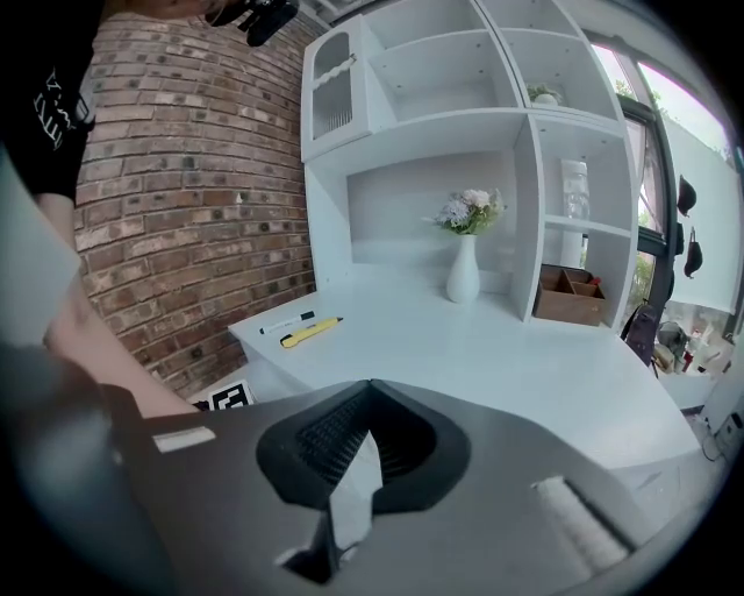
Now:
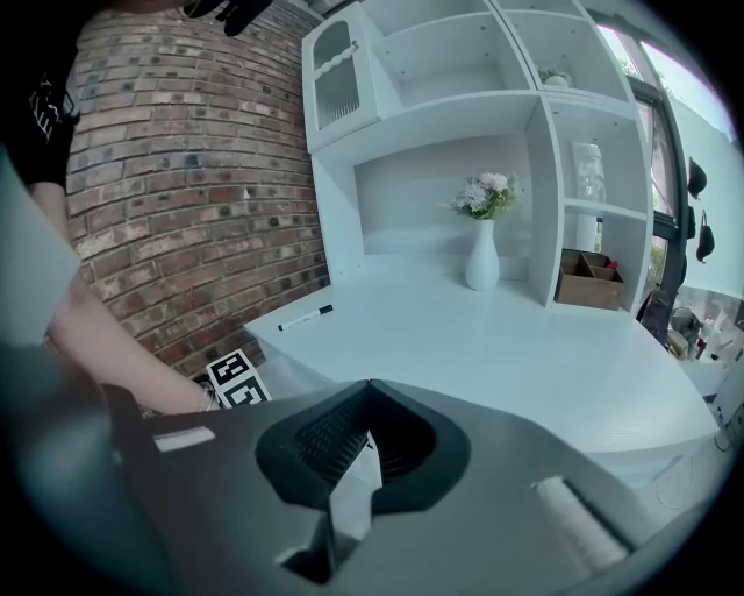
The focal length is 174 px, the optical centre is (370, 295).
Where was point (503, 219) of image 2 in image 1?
[487, 234]
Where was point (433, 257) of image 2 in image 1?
[417, 269]
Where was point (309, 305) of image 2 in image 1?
[294, 310]
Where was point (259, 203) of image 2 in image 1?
[251, 207]
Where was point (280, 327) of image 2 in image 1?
[262, 330]
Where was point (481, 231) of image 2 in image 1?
[463, 245]
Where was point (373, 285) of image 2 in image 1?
[357, 294]
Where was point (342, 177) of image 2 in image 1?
[333, 187]
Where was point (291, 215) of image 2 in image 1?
[281, 221]
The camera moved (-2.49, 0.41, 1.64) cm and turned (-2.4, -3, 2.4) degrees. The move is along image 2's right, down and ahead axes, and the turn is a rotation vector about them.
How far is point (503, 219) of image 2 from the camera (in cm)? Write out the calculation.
In image 1: (487, 234)
Lens distortion: too large to triangulate
Depth by eye ~ 54.4 cm
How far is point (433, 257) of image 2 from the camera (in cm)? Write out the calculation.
In image 1: (417, 269)
Lens distortion: small
Without the rotation = (417, 269) rotated by (2.4, 3, -2.4) degrees = (426, 259)
Parallax in x = 426 - 433 = -7 px, too small to triangulate
Depth by eye ~ 66.2 cm
